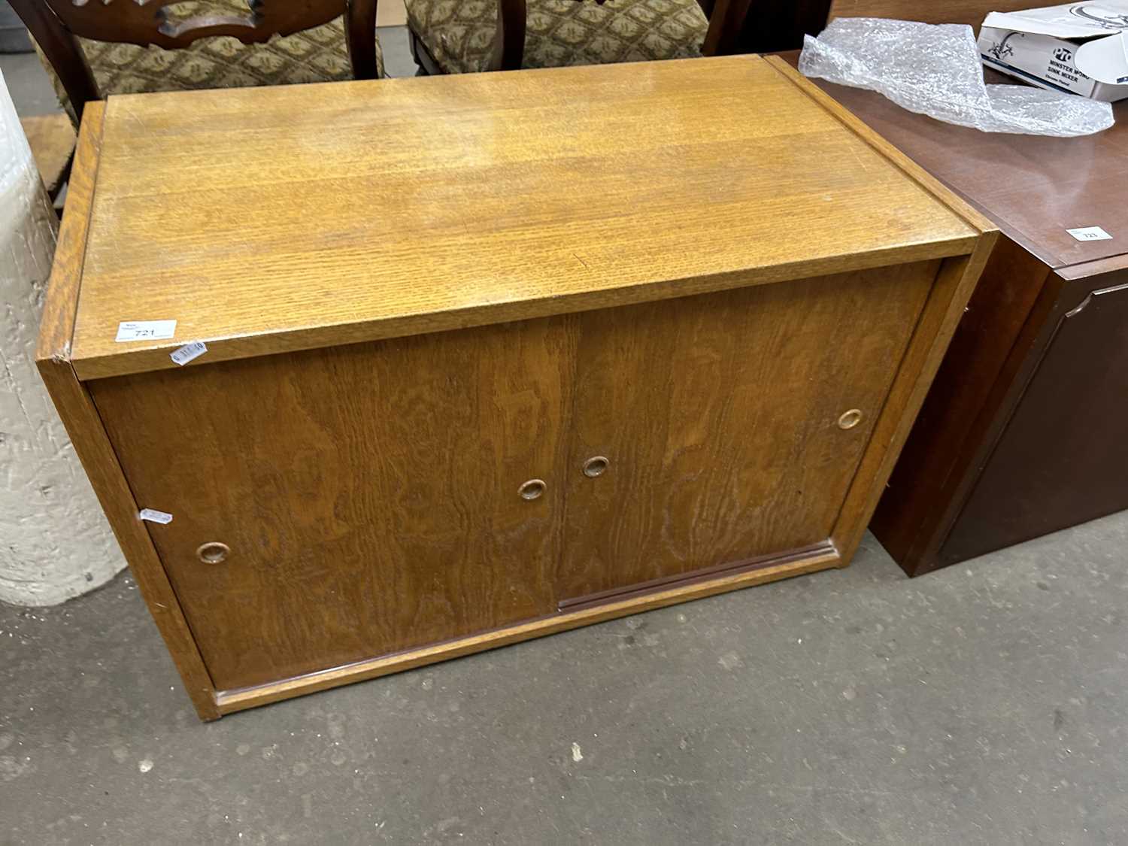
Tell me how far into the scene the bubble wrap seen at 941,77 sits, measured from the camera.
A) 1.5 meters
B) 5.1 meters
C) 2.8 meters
A) 1.5 meters
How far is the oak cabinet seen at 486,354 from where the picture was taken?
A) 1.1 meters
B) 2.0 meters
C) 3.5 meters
A) 1.1 meters
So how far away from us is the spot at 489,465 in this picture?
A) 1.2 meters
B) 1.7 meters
A) 1.2 meters
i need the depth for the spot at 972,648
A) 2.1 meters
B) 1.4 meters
B) 1.4 meters
